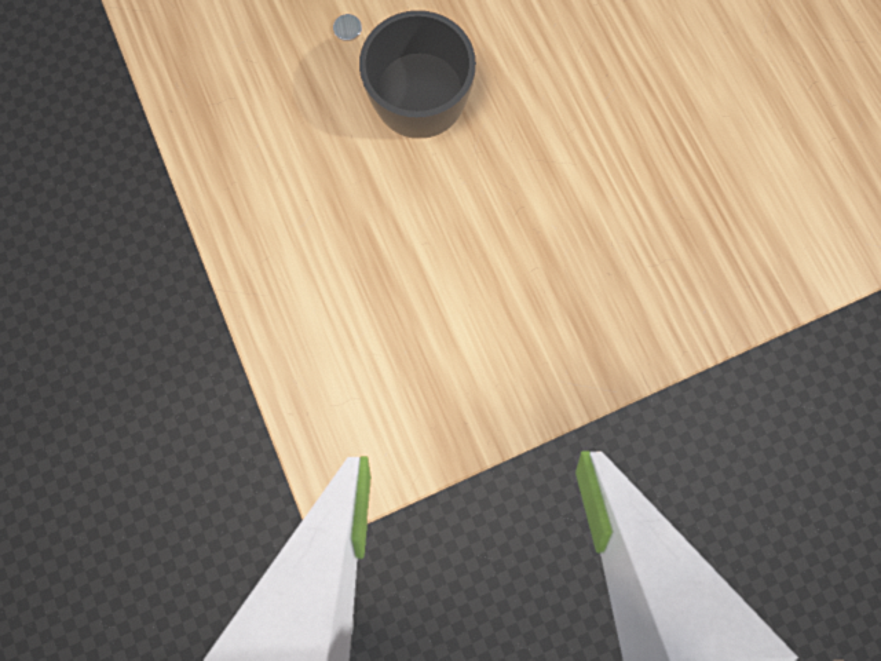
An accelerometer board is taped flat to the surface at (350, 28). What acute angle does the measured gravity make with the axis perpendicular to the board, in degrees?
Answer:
0°
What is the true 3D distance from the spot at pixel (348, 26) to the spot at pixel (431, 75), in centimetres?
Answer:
7.1 cm
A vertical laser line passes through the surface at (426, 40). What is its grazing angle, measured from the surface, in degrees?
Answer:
9°
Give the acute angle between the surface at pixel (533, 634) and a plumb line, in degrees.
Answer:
90°
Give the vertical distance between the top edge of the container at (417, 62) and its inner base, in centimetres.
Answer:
3.0 cm
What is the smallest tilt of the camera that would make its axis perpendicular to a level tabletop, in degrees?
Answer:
8°
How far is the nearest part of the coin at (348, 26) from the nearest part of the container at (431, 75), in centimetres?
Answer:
3.0 cm
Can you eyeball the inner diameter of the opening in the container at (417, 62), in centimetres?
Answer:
6.5 cm
